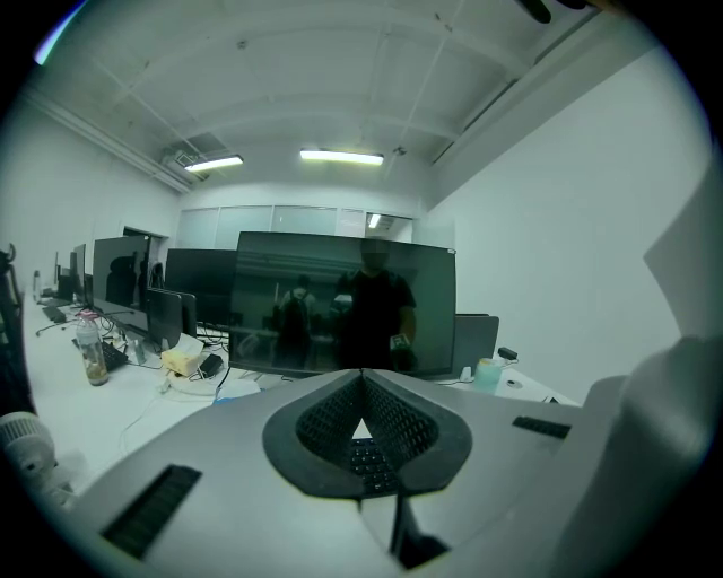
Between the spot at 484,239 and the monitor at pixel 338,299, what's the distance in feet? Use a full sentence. Taking depth into account, the spot at 484,239 and the monitor at pixel 338,299 are 7.1 feet apart.
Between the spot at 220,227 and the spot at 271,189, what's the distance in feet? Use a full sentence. Taking depth into account, the spot at 220,227 and the spot at 271,189 are 4.5 feet apart.
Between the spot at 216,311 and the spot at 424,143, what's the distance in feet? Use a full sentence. Taking depth into account, the spot at 216,311 and the spot at 424,143 are 13.7 feet apart.
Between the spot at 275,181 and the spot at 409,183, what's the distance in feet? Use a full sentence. Taking depth into account, the spot at 275,181 and the spot at 409,183 are 9.3 feet apart.
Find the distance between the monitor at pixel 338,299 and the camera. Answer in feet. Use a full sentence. The distance from the camera to the monitor at pixel 338,299 comes out to 1.4 feet.
